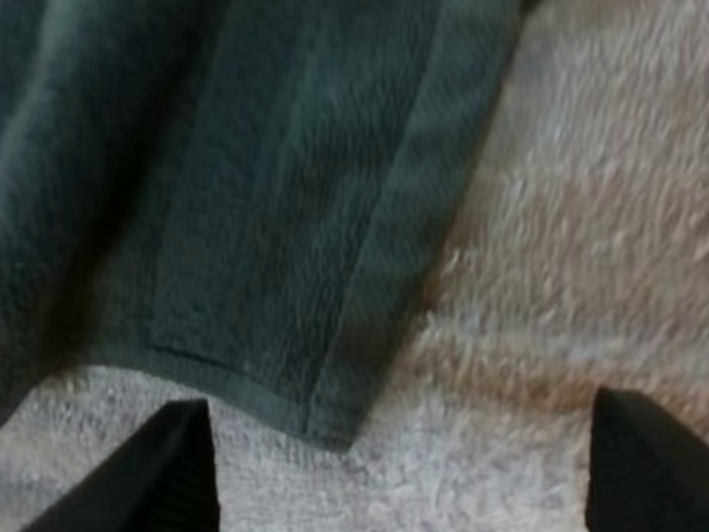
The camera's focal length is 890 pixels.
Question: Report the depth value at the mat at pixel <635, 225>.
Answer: The depth is 20.3 cm.

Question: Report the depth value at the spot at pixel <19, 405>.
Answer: The depth is 24.8 cm.

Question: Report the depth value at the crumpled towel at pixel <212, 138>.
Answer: The depth is 22.8 cm.

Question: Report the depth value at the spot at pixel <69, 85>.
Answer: The depth is 22.7 cm.

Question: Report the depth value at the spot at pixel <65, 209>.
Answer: The depth is 23.0 cm.

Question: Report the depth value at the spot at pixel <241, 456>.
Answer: The depth is 23.2 cm.

